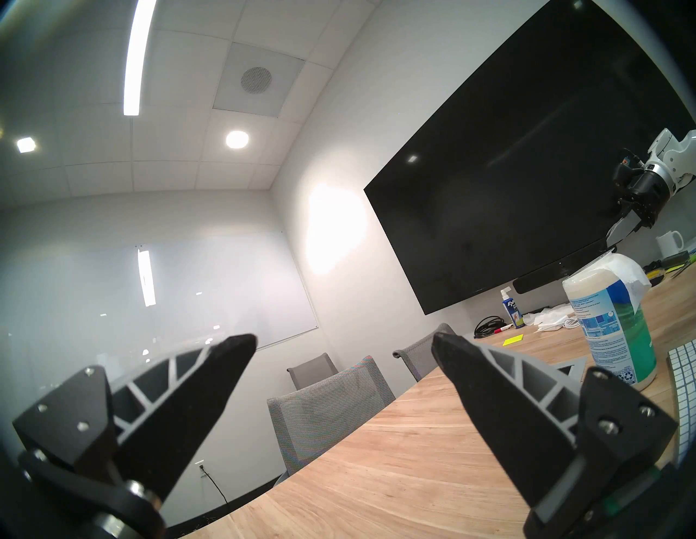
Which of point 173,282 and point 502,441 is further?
point 173,282

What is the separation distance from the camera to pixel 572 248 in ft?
3.199

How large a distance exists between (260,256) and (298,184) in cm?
86.2

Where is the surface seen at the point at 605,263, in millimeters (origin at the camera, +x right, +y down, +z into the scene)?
(418, -7, 357)

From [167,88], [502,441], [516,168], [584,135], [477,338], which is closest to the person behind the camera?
[502,441]

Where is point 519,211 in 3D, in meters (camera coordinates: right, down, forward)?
(0.778, -0.251, 1.117)

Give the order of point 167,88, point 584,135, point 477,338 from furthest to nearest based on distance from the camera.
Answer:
point 167,88 > point 477,338 > point 584,135

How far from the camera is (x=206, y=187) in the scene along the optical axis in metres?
2.785

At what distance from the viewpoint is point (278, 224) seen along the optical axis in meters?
3.144

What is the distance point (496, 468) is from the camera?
34.6 cm

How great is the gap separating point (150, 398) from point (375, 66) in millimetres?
2224

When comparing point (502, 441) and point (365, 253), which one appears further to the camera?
point (365, 253)

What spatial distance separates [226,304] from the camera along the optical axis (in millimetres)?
2442

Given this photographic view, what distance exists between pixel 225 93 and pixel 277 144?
780mm

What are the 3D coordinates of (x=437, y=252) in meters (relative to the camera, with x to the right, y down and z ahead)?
(0.517, -0.087, 1.474)

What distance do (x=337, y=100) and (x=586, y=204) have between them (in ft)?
6.297

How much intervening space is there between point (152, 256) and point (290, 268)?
1.369 metres

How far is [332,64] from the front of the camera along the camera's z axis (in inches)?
78.36

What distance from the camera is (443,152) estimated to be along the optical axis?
134.1 centimetres

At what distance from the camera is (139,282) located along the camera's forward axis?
6.877 feet

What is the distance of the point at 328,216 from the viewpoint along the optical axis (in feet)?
7.867

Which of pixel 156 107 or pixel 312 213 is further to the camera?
pixel 312 213

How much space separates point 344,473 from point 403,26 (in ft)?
7.451
